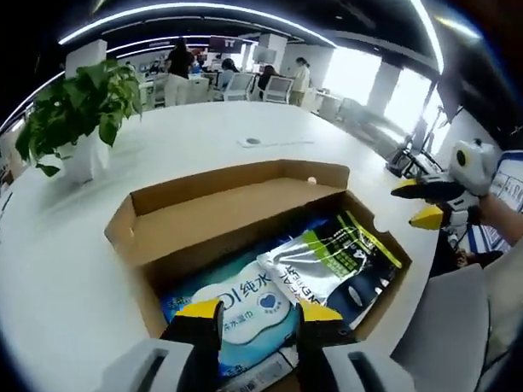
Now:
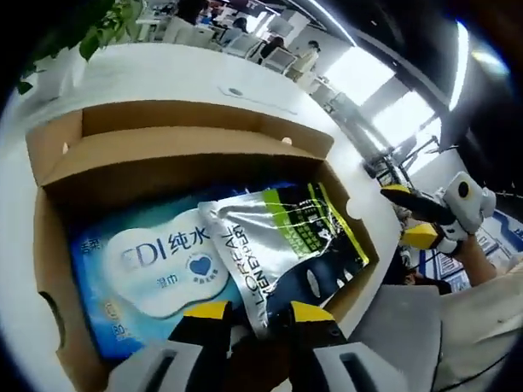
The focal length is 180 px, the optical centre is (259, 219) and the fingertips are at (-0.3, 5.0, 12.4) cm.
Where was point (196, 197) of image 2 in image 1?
[253, 251]
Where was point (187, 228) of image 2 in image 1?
[252, 276]
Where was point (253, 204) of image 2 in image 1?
[298, 247]
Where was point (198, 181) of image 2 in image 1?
[251, 238]
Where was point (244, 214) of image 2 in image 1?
[292, 256]
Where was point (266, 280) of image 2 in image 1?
[318, 301]
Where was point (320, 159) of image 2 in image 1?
[342, 190]
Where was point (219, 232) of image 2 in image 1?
[277, 275]
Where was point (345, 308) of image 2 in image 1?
[383, 310]
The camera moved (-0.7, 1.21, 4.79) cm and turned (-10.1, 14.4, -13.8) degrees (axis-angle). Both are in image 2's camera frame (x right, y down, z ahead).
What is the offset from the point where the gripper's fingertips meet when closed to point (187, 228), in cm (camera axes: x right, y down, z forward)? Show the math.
Same point in image 1: (252, 276)
Lens distortion: too large to triangulate
Estimated depth: about 13.5 cm
Right of the camera: about -5.8 cm
Down from the camera: about 0.7 cm
Offset = (right, down, depth) - fingertips = (-5.8, 0.7, 13.5) - (-0.3, 5.0, 12.4) = (-5.5, -4.3, 1.1) cm
Between the fingers? no
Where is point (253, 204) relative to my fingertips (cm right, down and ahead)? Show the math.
Same point in image 1: (298, 247)
Lens distortion: small
Without the rotation = (298, 247) rotated by (10.1, -14.4, 13.8) degrees = (249, 218)
Disparity in y = 218 - 204 = 14 px
Pixels from centre = 218 - 219 = -1 px
Depth = (focal length * move down - pixels from centre * move ahead) / disparity = (180 * 1.21 - (-1) * 4.79) / 14 = (217.8 - (-4.79)) / 14 = 222.59 / 14 = 15.9 cm
Right of the camera = (x - centre x) * depth / focal length = (253 - 259) * 15.9 / 180 = -0.5 cm
Down from the camera = (y - centre y) * depth / focal length = (204 - 219) * 15.9 / 180 = -1.3 cm
Offset = (right, down, depth) - fingertips = (-0.5, -1.3, 15.9) - (-0.3, 5.0, 12.4) = (-0.2, -6.3, 3.5) cm
Between the fingers? no
